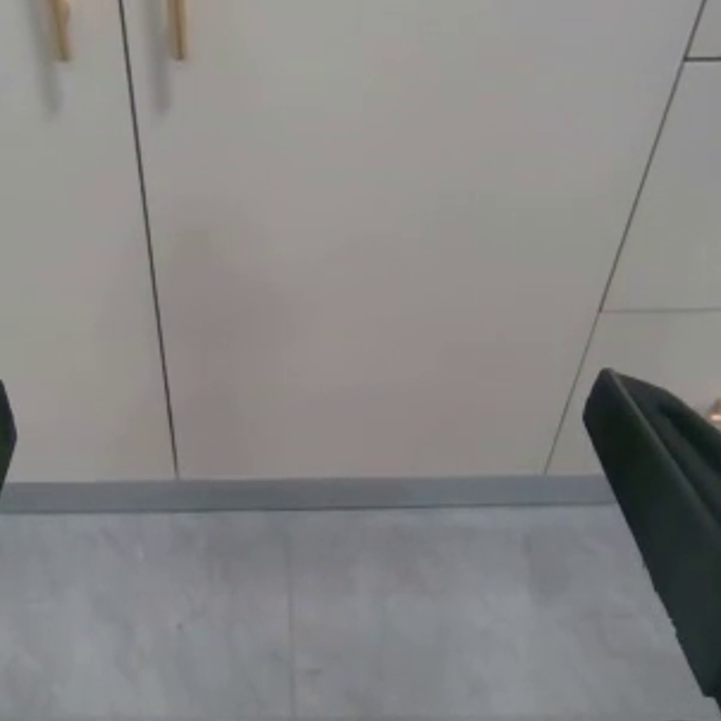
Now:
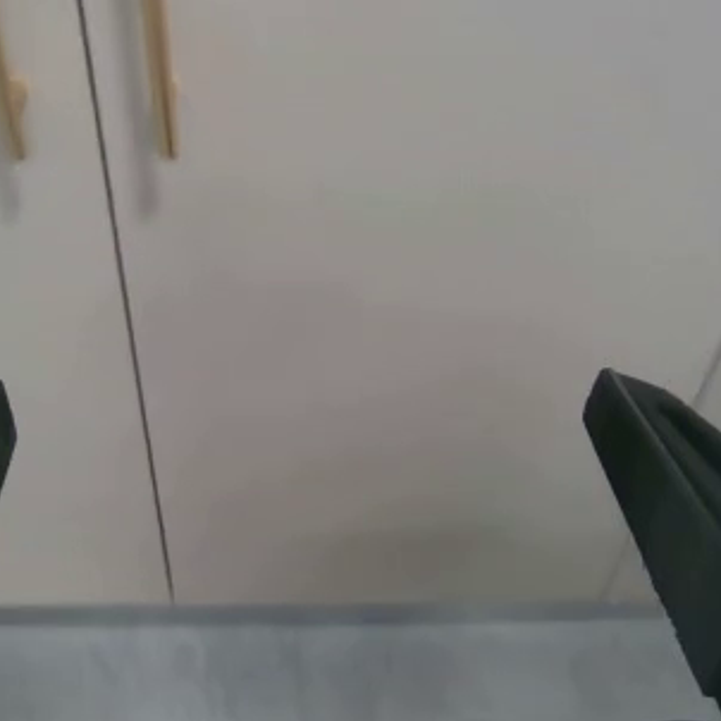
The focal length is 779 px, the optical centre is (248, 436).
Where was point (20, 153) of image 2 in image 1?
[63, 55]
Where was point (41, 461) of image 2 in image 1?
[70, 336]
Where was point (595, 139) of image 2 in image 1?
[505, 47]
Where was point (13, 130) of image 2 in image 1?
[59, 37]
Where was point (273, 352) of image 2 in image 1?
[260, 232]
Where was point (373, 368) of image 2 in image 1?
[341, 248]
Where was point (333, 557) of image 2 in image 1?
[313, 431]
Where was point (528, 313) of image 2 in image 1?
[464, 198]
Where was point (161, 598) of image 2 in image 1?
[167, 474]
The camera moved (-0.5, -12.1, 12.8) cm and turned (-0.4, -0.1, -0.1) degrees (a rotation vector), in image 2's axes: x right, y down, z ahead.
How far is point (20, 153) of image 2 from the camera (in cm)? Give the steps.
In image 1: (63, 55)
Lens distortion: small
Without the rotation = (63, 55) rotated by (0.4, 0.1, 0.1) degrees = (64, 48)
Parallax in y = 48 - 153 = -105 px
Pixels from centre = 48 - 436 = -388 px
Depth = (focal length * move down - pixels from centre * move ahead) / parallax = (779 * (-12.1) - (-388) * 12.8) / (-105) = (-9425.9 - (-4966.4)) / (-105) = -4459.5 / (-105) = 42.5 cm
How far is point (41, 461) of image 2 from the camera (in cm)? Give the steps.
In image 1: (70, 336)
Lens distortion: small
Without the rotation = (70, 336) rotated by (0.4, 0.1, 0.1) degrees = (71, 330)
Parallax in y = 330 - 461 = -131 px
Pixels from centre = 330 - 436 = -106 px
Depth = (focal length * move down - pixels from centre * move ahead) / parallax = (779 * (-12.1) - (-106) * 12.8) / (-131) = (-9425.9 - (-1356.8)) / (-131) = -8069.1 / (-131) = 61.6 cm
